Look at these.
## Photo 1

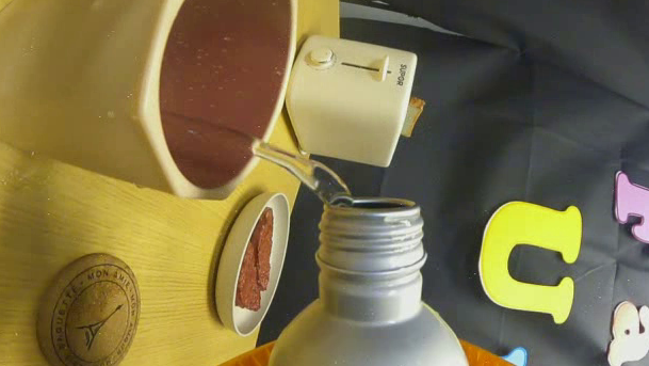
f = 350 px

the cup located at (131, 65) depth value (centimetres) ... 5
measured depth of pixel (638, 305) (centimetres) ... 65
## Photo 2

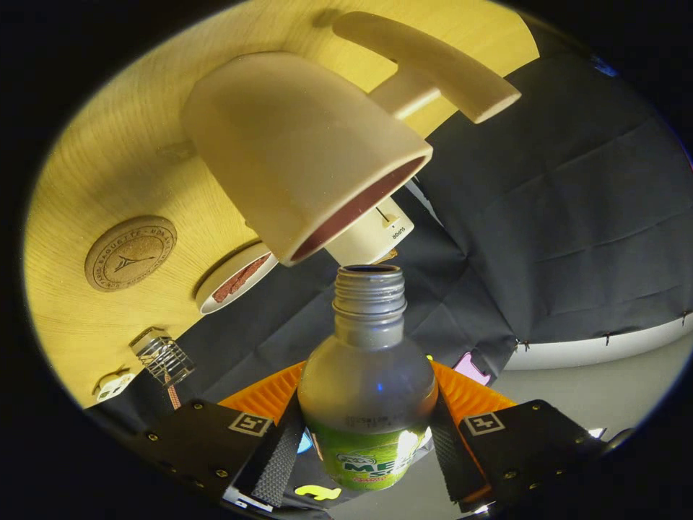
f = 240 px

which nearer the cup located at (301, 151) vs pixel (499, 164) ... cup located at (301, 151)
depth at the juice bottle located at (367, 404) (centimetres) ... 8
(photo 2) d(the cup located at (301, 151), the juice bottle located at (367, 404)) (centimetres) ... 10
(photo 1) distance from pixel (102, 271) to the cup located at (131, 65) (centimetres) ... 17
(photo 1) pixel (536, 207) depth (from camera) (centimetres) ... 75
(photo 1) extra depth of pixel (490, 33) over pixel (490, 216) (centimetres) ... 13
